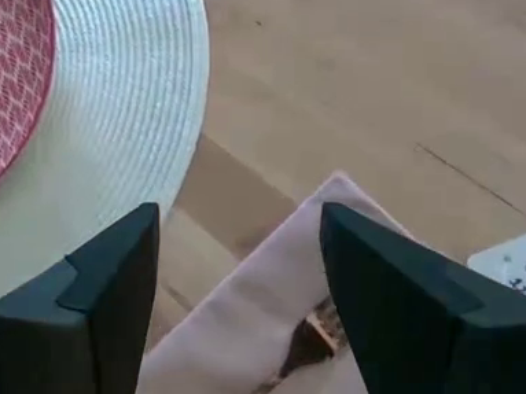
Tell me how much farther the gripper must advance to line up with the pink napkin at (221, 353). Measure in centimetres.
around 9.4 cm
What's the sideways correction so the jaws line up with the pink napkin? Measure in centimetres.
0.2 cm left
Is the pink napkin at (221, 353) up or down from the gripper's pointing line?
down
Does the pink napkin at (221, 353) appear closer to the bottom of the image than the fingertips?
yes
